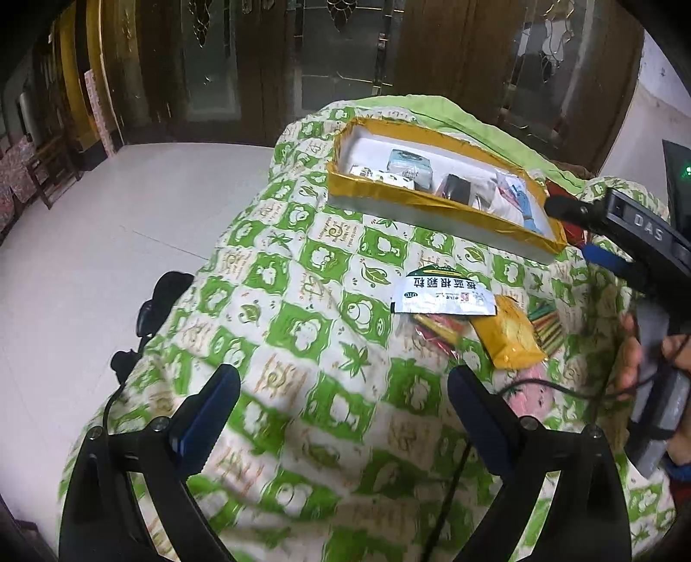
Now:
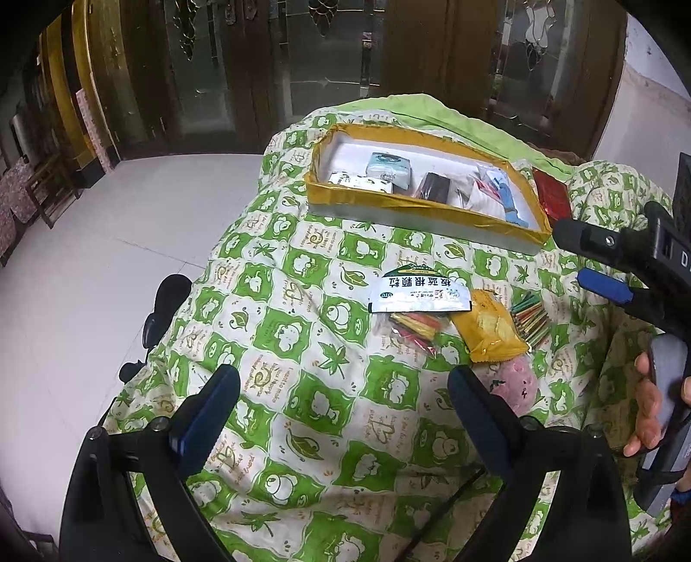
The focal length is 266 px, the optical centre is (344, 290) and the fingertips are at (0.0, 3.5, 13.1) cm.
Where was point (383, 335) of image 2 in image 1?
[405, 337]
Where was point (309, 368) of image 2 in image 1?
[328, 370]
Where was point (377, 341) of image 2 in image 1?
[399, 343]
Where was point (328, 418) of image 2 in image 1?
[348, 424]
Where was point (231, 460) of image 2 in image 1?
[237, 467]
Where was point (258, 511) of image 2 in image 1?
[271, 527]
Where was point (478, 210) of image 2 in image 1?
[500, 215]
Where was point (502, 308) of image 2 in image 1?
[523, 315]
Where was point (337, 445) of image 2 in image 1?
[360, 453]
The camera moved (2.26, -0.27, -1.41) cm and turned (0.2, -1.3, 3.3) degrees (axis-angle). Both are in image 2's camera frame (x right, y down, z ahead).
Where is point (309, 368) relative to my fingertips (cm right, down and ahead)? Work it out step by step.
Same point in image 1: (328, 370)
Lens distortion: small
Corrected for the turn = (328, 370) rotated by (-0.2, 1.3, -3.3) degrees = (339, 372)
Parallax in x = 339 - 309 = 30 px
Pixels from centre = 339 - 344 = -5 px
Depth = (focal length * move right - pixels from centre * move ahead) / parallax = (266 * 2.26 - (-5) * (-1.41)) / 30 = (601.16 - 7.05) / 30 = 594.11 / 30 = 19.8 cm
Right of the camera ~ -2.7 cm
Down from the camera ~ 6.0 cm
From the fingertips = (right, down, depth) - fingertips = (-2.7, 6.0, 19.8) - (0.0, 3.5, 13.1) = (-2.7, 2.5, 6.7) cm
Between the fingers? no
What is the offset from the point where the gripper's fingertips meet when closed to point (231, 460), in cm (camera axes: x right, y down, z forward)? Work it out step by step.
Same point in image 1: (237, 467)
Lens distortion: too large to triangulate
Depth by eye ~ 14.8 cm
Right of the camera ~ -8.0 cm
Down from the camera ~ 12.0 cm
From the fingertips = (right, down, depth) - fingertips = (-8.0, 12.0, 14.8) - (0.0, 3.5, 13.1) = (-8.0, 8.5, 1.7) cm
Between the fingers? no
